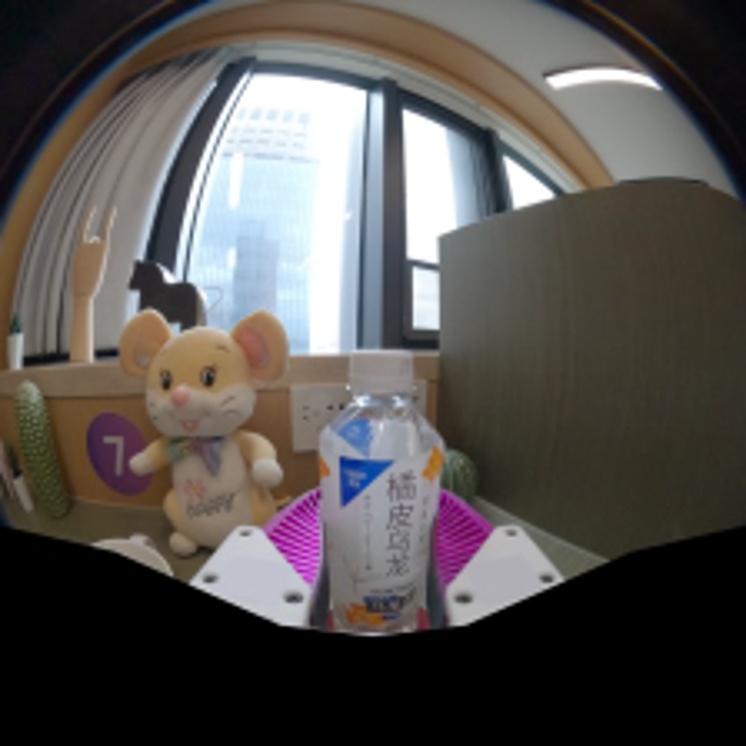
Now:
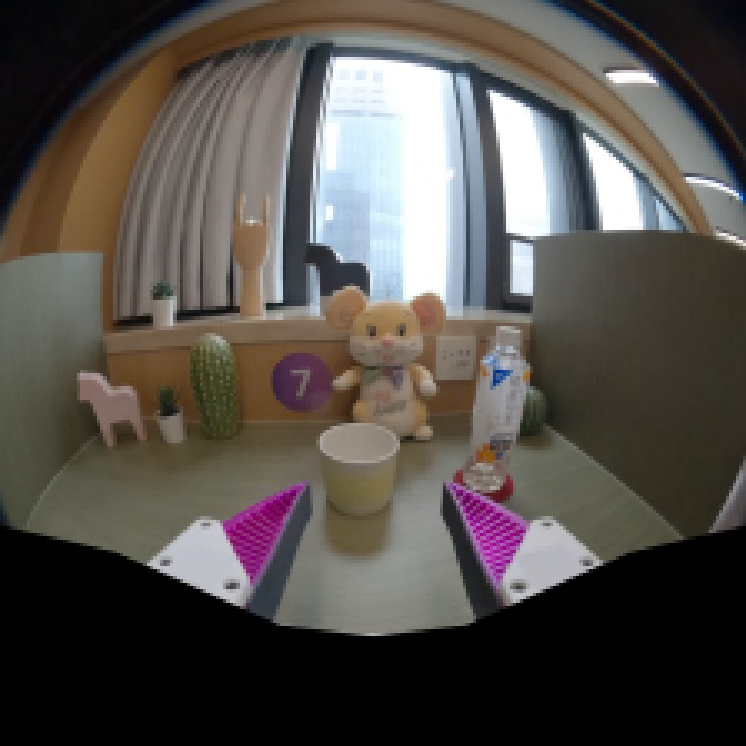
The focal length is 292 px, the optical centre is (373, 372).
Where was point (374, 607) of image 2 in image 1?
out of view
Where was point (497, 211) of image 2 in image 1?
[397, 234]
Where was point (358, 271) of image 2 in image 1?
[186, 294]
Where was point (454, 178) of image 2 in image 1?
[352, 204]
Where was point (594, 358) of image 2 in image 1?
[548, 393]
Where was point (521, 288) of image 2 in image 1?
[425, 320]
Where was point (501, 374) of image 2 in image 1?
[361, 473]
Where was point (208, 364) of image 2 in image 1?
[20, 421]
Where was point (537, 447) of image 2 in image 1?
hidden
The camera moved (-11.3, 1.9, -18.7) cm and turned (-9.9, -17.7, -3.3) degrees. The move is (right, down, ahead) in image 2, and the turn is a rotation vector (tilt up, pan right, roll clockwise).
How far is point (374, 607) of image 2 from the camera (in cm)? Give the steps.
In image 1: out of view, so can't triangulate
Depth by eye ≈ 19.4 cm
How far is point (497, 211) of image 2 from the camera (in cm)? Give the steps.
In image 1: (397, 234)
Lens distortion: too large to triangulate
Depth by eye ≈ 100.5 cm
